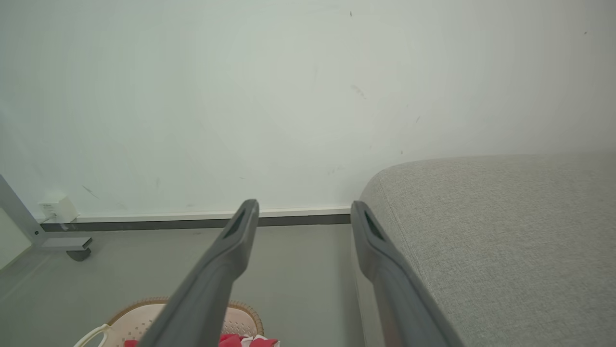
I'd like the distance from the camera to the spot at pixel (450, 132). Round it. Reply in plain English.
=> The picture puts the spot at pixel (450, 132) at a depth of 0.63m.
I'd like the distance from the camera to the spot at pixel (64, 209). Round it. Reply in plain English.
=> The picture puts the spot at pixel (64, 209) at a depth of 0.79m.
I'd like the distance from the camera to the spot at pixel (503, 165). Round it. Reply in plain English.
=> The picture puts the spot at pixel (503, 165) at a depth of 0.36m.
